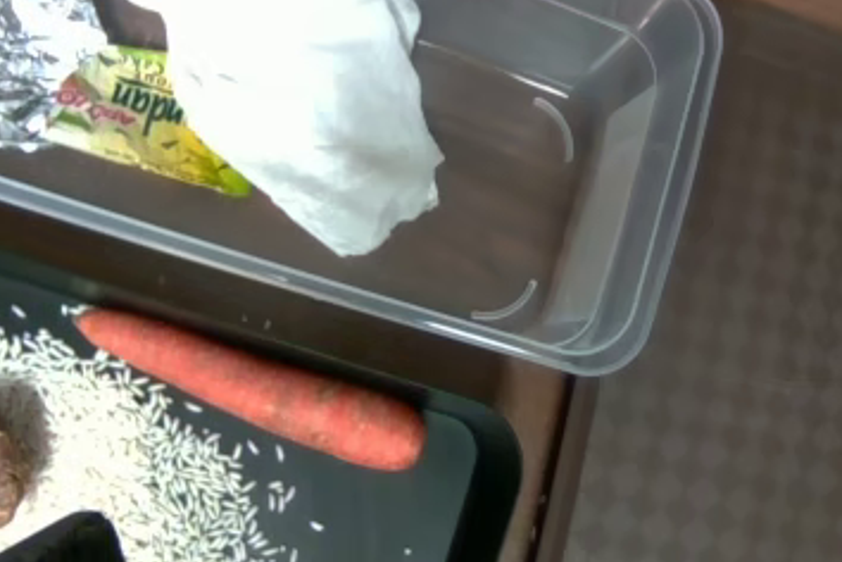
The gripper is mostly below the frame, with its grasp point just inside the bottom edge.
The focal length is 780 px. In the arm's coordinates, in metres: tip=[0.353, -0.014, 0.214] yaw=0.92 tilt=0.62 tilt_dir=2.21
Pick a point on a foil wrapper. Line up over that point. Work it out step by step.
Foil wrapper: pixel (1, 34)
Spot straight below the gripper: (382, 434)
Gap right in the image ≈ -0.144 m
Gap up in the image ≈ 0.144 m
Image right, in the arm's axes = (cos(yaw), sin(yaw)) = (cos(0.92), sin(0.92)) = (0.606, 0.796)
Image up, in the arm's axes = (-sin(yaw), cos(yaw)) = (-0.796, 0.606)
Move = gap right × image right + gap up × image up = -0.144 × (0.606, 0.796) + 0.144 × (-0.796, 0.606) = (-0.202, -0.027) m
Target = tip + move = (0.353, -0.014) + (-0.202, -0.027) = (0.151, -0.041) m
Length of the move = √((-0.202)² + (-0.027)²) = 0.204 m
Already lined up (within 0.02 m)? 0.204 ≥ 0.02, so no
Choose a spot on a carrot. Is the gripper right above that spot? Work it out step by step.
Carrot: pixel (338, 417)
Spot straight below the gripper: (382, 434)
Gap right in the image ≈ -0.016 m
Gap up in the image ≈ 0.006 m
Image right, in the arm's axes = (cos(yaw), sin(yaw)) = (cos(0.92), sin(0.92)) = (0.606, 0.796)
Image up, in the arm's axes = (-sin(yaw), cos(yaw)) = (-0.796, 0.606)
Move = gap right × image right + gap up × image up = -0.016 × (0.606, 0.796) + 0.006 × (-0.796, 0.606) = (-0.014, -0.009) m
Target = tip + move = (0.353, -0.014) + (-0.014, -0.009) = (0.339, -0.023) m
Length of the move = √((-0.014)² + (-0.009)²) = 0.017 m
Lined up (within 0.02 m)? 0.017 < 0.02, so yes
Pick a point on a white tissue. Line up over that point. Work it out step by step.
White tissue: pixel (291, 75)
Spot straight below the gripper: (382, 434)
Gap right in the image ≈ -0.038 m
Gap up in the image ≈ 0.133 m
Image right, in the arm's axes = (cos(yaw), sin(yaw)) = (cos(0.92), sin(0.92)) = (0.606, 0.796)
Image up, in the arm's axes = (-sin(yaw), cos(yaw)) = (-0.796, 0.606)
Move = gap right × image right + gap up × image up = -0.038 × (0.606, 0.796) + 0.133 × (-0.796, 0.606) = (-0.129, 0.050) m
Target = tip + move = (0.353, -0.014) + (-0.129, 0.050) = (0.224, 0.036) m
Length of the move = √((-0.129)² + 0.050²) = 0.138 m
Already lined up (within 0.02 m)? 0.138 ≥ 0.02, so no
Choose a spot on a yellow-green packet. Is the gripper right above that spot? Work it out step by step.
Yellow-green packet: pixel (117, 117)
Spot straight below the gripper: (382, 434)
Gap right in the image ≈ -0.103 m
Gap up in the image ≈ 0.117 m
Image right, in the arm's axes = (cos(yaw), sin(yaw)) = (cos(0.92), sin(0.92)) = (0.606, 0.796)
Image up, in the arm's axes = (-sin(yaw), cos(yaw)) = (-0.796, 0.606)
Move = gap right × image right + gap up × image up = -0.103 × (0.606, 0.796) + 0.117 × (-0.796, 0.606) = (-0.156, -0.011) m
Target = tip + move = (0.353, -0.014) + (-0.156, -0.011) = (0.197, -0.025) m
Length of the move = √((-0.156)² + (-0.011)²) = 0.156 m
Lined up (within 0.02 m)? 0.156 ≥ 0.02, so no
